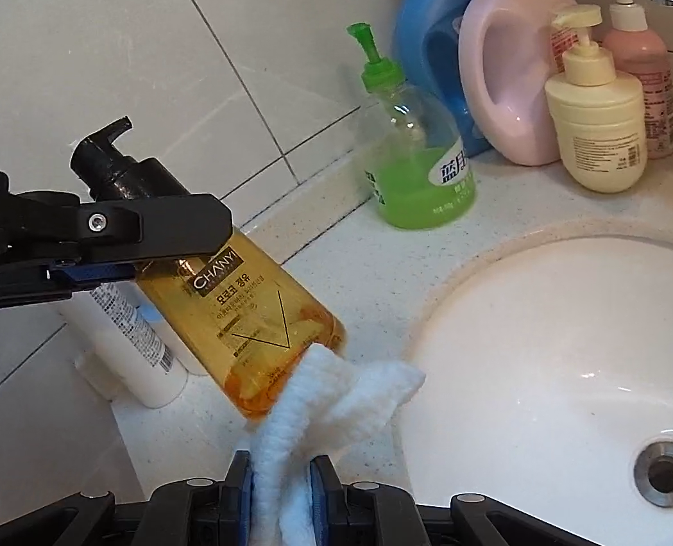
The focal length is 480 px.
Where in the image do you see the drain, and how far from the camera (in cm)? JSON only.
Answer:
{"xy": [667, 473], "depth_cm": 29.7}

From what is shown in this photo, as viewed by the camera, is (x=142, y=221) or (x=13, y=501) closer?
(x=142, y=221)

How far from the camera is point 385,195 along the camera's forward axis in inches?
14.84

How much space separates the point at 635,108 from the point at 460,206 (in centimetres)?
16.1

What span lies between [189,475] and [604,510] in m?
0.31

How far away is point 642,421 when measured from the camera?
13.20 inches

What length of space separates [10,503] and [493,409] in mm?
441

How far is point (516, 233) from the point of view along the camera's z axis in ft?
1.10

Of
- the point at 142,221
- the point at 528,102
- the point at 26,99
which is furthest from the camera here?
the point at 528,102

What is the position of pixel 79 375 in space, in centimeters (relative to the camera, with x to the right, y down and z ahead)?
(-21.5, 8.1, 35.5)

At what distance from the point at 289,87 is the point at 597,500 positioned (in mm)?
417

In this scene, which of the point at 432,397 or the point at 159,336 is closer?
the point at 432,397

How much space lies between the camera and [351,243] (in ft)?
1.33

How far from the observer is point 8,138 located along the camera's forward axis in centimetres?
27.6

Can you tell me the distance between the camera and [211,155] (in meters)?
0.37

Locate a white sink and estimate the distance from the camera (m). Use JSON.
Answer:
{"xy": [579, 389], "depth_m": 0.368}

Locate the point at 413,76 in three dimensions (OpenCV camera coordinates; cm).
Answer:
(7.1, -17.7, 40.2)

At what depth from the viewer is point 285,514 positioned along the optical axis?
0.359ft

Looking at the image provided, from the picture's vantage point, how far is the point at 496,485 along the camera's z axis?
307mm
